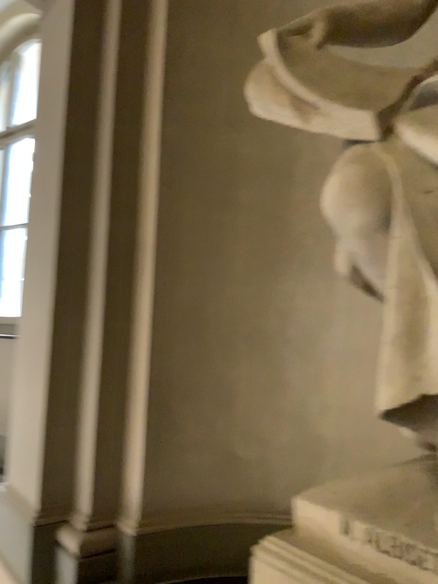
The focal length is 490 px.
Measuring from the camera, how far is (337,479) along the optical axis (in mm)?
1782

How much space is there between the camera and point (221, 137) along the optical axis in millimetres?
2588

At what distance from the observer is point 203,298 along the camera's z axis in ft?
8.22

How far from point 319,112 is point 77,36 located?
181 cm

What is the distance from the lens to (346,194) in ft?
4.12

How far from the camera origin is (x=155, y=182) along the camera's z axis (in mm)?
2412

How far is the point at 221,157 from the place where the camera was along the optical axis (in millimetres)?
2578

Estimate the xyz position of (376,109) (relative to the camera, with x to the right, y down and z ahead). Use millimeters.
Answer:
(422, -488, 1316)

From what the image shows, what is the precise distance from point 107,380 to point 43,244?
2.52 ft

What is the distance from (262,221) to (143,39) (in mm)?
1118

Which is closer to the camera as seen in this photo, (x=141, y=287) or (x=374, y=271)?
(x=374, y=271)

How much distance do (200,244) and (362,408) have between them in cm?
115

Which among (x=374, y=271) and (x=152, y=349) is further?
(x=152, y=349)

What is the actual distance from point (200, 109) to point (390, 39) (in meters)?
1.03

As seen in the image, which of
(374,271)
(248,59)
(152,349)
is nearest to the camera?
(374,271)

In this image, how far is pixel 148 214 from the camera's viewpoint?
241 centimetres

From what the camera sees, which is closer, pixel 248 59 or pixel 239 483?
pixel 239 483

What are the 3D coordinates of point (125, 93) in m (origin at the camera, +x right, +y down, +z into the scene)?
(-0.49, -1.02, 2.53)

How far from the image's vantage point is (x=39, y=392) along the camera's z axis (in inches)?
94.6

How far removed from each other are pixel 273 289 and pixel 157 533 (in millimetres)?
1308

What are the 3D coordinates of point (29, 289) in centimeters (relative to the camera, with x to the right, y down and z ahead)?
(-98, 0, 251)

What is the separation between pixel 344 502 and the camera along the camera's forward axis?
1515 mm

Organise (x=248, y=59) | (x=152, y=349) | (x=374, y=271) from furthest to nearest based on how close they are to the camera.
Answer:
(x=248, y=59)
(x=152, y=349)
(x=374, y=271)
